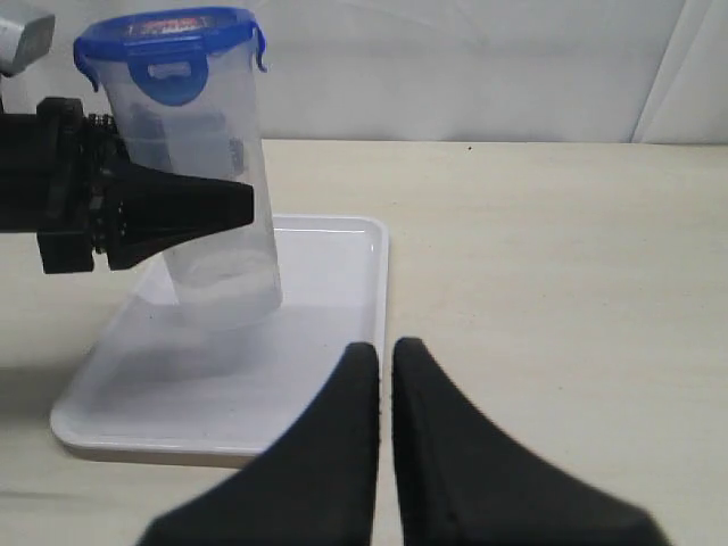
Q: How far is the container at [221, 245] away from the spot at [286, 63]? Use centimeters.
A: About 42 cm, straight-line.
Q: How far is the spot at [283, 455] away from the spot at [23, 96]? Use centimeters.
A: About 77 cm, straight-line.
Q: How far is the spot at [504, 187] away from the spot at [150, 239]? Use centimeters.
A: About 42 cm, straight-line.
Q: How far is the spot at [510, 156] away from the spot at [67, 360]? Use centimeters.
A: About 51 cm, straight-line.
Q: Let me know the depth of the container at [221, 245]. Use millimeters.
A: Depth: 309 mm.
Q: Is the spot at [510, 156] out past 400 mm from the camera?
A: yep
